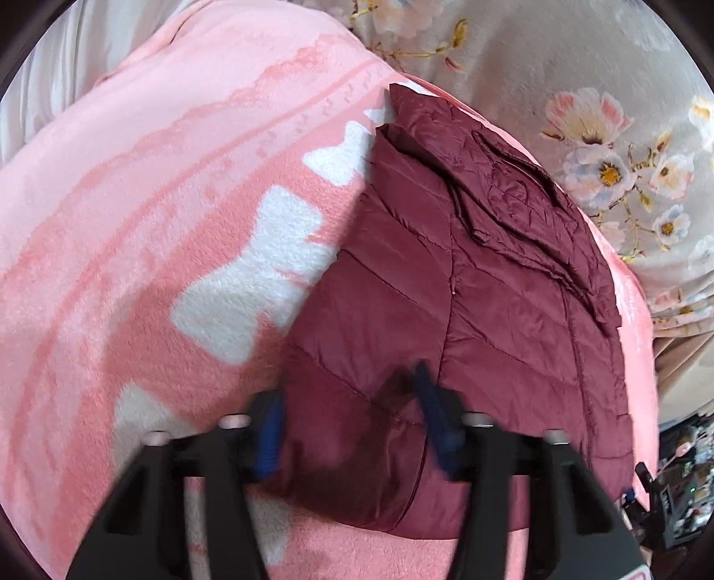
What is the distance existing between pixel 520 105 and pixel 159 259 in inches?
24.67

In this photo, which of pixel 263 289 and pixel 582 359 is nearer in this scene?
pixel 263 289

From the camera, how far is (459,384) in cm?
13.3

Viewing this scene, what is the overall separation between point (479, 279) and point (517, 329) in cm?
4.7

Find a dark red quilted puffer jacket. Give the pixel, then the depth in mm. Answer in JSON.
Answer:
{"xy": [469, 286], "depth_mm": 177}

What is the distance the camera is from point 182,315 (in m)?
0.107

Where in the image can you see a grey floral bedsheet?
[603,134]

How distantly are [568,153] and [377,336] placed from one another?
2.132ft

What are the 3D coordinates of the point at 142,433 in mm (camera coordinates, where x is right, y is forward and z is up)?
(-88, 76, -55)

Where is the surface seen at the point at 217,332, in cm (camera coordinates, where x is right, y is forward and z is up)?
(-6.3, 11.2, -1.5)

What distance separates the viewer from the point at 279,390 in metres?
0.097

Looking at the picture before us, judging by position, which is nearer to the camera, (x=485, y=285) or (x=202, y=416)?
(x=202, y=416)

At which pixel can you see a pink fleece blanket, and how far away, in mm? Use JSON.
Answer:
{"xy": [156, 201], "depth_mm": 124}

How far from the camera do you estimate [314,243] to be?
6.23 inches

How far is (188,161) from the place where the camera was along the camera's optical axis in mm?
146

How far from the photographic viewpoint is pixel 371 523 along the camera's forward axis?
84mm

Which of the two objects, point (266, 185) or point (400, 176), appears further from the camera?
point (400, 176)

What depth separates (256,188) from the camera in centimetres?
15.9

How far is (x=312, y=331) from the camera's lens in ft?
0.384

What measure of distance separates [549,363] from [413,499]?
160 millimetres
